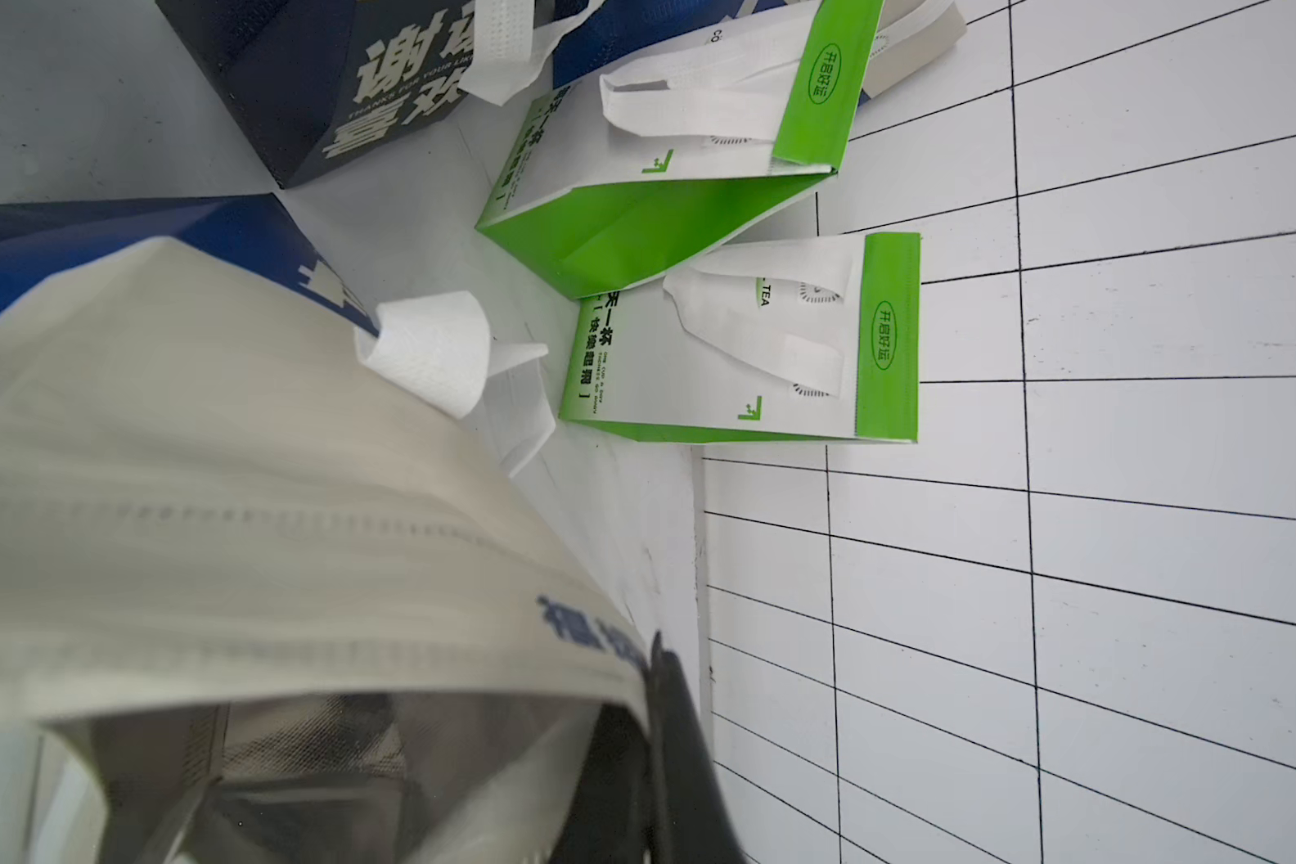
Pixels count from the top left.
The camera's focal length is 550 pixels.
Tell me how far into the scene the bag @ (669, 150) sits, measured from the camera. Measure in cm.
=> Approximately 29.5cm.
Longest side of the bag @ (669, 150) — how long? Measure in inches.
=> around 10.5in
